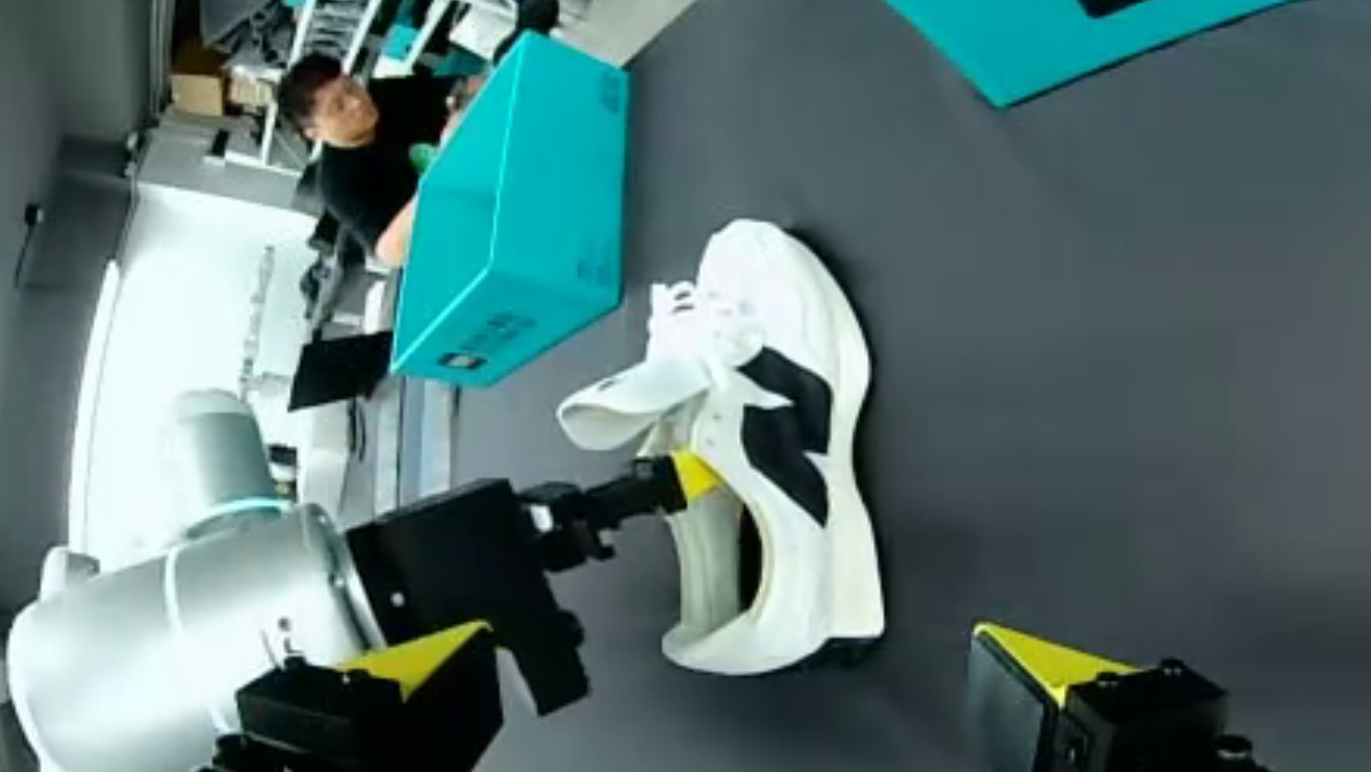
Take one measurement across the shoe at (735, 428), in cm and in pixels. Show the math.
Physical size ~ 23.7 cm
Edges: (672, 288), (831, 641)
Size in pixels = sqrt((831 - 672)**2 + (641 - 288)**2) = 387 px
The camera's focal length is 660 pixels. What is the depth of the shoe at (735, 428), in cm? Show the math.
Depth = focal length * physical size / size in pixels = 660 * 23.7 / 387 = 40.4 cm
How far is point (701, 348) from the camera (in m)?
0.374
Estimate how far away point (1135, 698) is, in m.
0.063
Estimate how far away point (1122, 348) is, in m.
0.280
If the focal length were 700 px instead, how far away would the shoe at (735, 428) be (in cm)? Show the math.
Depth = focal length * physical size / size in pixels = 700 * 23.7 / 387 = 42.9 cm
